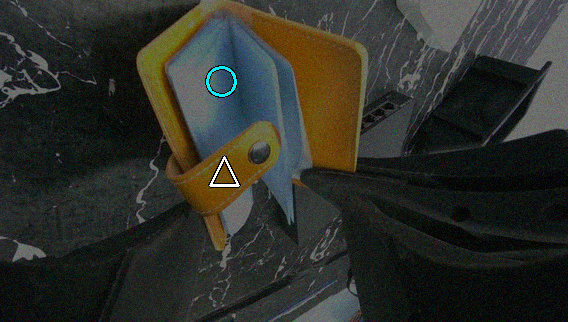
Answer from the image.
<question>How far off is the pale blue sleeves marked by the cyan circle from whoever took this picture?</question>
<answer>116 mm</answer>
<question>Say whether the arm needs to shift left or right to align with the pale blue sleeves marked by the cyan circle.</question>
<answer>left</answer>
